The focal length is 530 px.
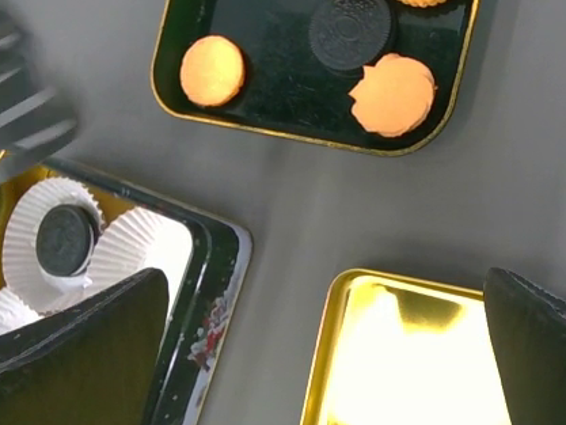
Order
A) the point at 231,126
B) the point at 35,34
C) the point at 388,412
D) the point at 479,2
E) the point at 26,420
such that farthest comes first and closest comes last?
the point at 35,34, the point at 231,126, the point at 388,412, the point at 479,2, the point at 26,420

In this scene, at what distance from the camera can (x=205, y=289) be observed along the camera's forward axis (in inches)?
10.86

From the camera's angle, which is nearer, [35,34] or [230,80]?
[230,80]

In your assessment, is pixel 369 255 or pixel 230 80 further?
pixel 230 80

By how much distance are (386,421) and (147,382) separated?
0.542 ft

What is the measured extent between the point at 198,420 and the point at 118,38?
252 mm

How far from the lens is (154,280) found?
0.463 ft

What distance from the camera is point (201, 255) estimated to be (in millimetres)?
269

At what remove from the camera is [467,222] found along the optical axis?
253 millimetres

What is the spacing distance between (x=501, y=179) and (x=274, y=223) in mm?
125

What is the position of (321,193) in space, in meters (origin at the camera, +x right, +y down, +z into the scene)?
(0.021, -0.010, 0.291)

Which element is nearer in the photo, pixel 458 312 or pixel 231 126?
pixel 458 312

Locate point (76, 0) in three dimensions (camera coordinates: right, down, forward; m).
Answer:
(-0.146, -0.151, 0.392)

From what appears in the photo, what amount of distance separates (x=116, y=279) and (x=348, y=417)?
155 mm

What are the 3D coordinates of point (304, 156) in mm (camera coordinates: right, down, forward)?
(13, -31, 297)

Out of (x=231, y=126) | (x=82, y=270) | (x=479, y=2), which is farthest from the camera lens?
(x=82, y=270)

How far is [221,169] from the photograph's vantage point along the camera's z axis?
0.322 metres

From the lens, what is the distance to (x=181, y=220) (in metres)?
0.272

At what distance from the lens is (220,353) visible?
31.2 centimetres

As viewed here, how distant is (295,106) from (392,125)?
0.067 metres

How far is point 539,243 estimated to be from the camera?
237mm

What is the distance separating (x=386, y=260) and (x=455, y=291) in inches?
1.59

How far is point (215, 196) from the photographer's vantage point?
32.3 cm
